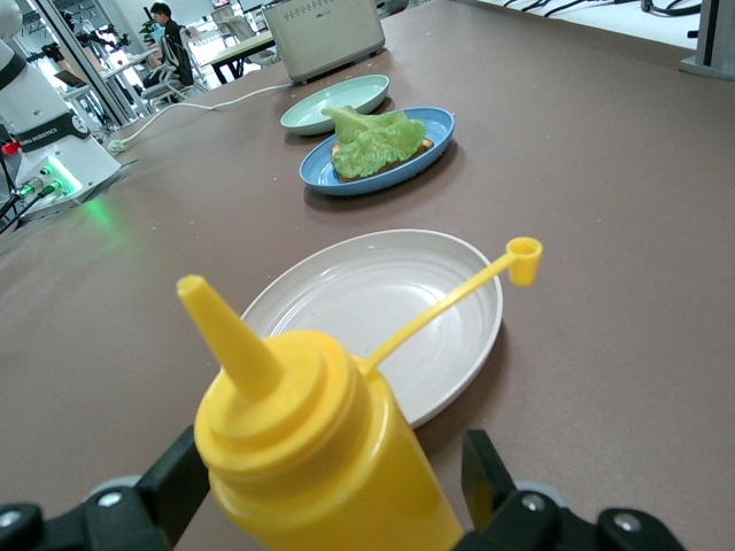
(1) At what distance from the camera does the bottle at (x=322, y=448) appear?
Solution: 8.5 cm.
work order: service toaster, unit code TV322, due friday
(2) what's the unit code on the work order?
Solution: TV322
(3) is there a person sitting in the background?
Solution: yes, there is
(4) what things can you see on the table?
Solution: a squeeze bottle, three plates, bread with lettuce, a toaster, a robot arm
(5) Let me know the depth of point (x=355, y=389).
Solution: 9.3 cm.
(6) Distance of point (x=362, y=110) from the lens?
Solution: 71.0 cm.
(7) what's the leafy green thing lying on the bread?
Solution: a lettuce leaf
